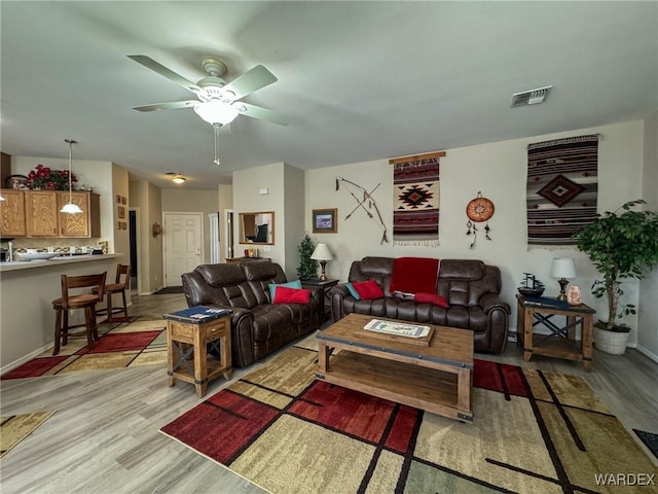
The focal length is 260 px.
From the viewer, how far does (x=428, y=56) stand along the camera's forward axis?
1.86m

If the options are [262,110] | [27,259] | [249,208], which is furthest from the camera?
[249,208]

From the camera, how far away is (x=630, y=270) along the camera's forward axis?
9.73 feet

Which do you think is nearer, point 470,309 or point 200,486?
point 200,486

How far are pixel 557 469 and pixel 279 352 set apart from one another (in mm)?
2398

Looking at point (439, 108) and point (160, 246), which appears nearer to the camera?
point (439, 108)

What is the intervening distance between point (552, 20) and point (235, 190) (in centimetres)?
476

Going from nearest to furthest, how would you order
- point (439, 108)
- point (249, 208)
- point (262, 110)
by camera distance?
point (262, 110)
point (439, 108)
point (249, 208)

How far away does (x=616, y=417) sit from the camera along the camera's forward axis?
190 centimetres

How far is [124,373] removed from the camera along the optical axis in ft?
8.42

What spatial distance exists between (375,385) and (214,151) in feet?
12.6

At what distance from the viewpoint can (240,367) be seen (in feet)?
8.59

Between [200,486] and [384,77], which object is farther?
[384,77]

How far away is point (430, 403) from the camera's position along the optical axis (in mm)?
1840

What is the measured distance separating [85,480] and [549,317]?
4577mm

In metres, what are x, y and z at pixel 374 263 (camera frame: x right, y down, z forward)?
(0.70, 0.26, 4.06)

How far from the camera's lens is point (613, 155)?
10.3 ft

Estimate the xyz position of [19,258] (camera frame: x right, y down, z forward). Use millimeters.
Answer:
(-4325, 165, 3693)

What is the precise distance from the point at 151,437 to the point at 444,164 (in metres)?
4.42

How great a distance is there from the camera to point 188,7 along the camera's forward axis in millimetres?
1457

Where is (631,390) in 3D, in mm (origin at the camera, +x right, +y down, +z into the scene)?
(2560, 1213, 2238)

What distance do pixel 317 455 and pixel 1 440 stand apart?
80.1 inches

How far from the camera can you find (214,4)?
56.9 inches
